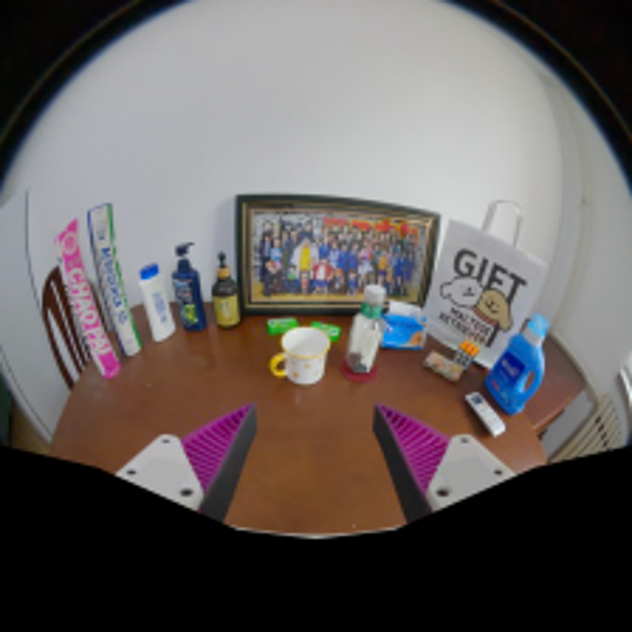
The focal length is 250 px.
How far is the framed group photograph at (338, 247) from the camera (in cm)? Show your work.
Real span: about 32.6 cm
Endpoints: (338, 198), (338, 311)
Apparent span = 311 - 198 = 113 px
Depth = focal length * real span / apparent span = 250 * 32.6 / 113 = 72.1 cm
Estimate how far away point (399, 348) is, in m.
0.633
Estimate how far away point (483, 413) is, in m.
0.426
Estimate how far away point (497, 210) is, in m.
0.726
